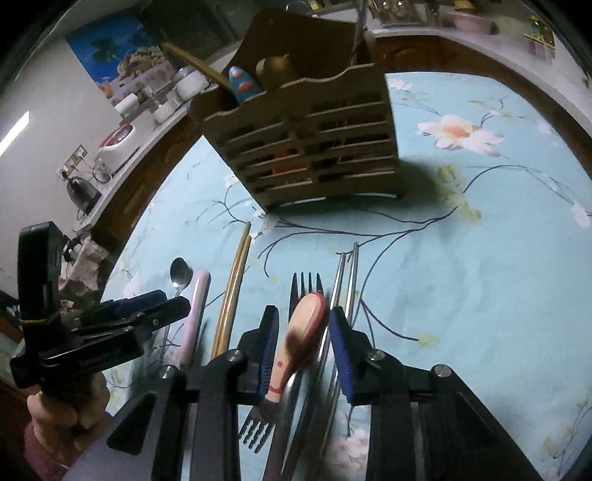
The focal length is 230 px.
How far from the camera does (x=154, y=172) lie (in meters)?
0.920

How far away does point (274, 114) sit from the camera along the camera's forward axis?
138 millimetres

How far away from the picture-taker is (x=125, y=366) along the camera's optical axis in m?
0.203

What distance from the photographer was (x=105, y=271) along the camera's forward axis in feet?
2.654

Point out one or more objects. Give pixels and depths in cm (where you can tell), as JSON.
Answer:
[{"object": "slatted wooden holder", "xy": [306, 147], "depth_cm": 16.1}, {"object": "steel fork", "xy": [294, 299]}, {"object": "peach wooden-handled fork", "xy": [306, 326], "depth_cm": 13.9}]

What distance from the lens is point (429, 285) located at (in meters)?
0.134

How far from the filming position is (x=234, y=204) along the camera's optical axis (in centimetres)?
26.8

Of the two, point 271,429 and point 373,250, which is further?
point 373,250

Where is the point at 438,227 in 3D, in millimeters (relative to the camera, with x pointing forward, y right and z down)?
(152, 106, -20)

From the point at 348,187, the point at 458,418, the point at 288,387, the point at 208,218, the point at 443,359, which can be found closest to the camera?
the point at 458,418

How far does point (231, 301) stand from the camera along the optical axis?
0.617 feet

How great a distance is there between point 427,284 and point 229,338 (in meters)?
0.156

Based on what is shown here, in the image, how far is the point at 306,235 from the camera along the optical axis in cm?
19.8

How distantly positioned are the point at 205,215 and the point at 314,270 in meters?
0.185

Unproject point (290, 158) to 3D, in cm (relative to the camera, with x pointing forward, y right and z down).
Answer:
(17.2, -0.8, -7.7)

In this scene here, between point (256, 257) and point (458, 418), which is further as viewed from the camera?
point (256, 257)

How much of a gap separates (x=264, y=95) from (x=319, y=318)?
0.152m

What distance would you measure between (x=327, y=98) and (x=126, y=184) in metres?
1.078
